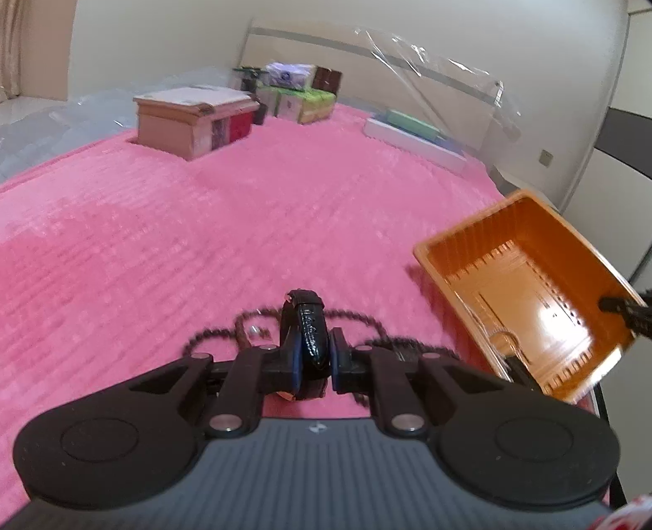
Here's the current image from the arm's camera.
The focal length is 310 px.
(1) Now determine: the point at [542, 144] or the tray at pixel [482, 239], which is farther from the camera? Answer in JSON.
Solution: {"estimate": "point at [542, 144]"}
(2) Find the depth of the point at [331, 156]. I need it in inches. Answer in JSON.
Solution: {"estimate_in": 26.4}
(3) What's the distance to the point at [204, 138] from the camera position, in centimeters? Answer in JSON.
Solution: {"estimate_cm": 50.7}
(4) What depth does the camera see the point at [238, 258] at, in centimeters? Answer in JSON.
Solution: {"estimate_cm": 32.8}
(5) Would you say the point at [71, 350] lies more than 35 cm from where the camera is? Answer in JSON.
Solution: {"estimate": false}
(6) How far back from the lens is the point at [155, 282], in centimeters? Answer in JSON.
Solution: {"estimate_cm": 26.8}
